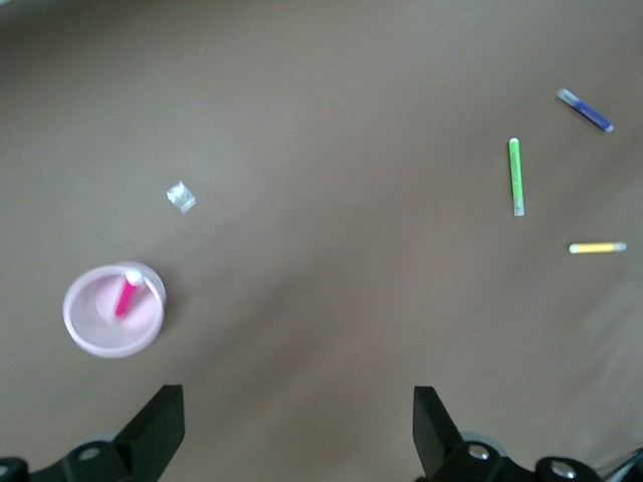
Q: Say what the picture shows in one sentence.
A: The picture shows a pale pink cup holding a pink marker, three other markers and a small shiny scrap on a brownish-grey surface, with black gripper parts at the bottom.
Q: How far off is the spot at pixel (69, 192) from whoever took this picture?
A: approximately 46.4 centimetres
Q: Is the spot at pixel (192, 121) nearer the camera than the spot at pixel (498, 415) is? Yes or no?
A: yes
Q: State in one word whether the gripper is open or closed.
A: Open
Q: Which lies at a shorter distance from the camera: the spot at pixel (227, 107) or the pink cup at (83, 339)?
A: the pink cup at (83, 339)
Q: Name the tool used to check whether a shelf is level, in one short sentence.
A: A spirit level is used to check whether a shelf is level.
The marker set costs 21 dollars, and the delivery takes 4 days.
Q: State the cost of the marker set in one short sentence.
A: The marker set costs 21 dollars.
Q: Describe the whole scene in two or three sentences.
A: A pale pink cup with a bright pink marker inside sits on the left of a plain brownish-grey surface, with a small shiny silvery piece above it. Blue, green and yellow markers lie spread out on the right. Two black gripper parts reach in from the bottom edge.
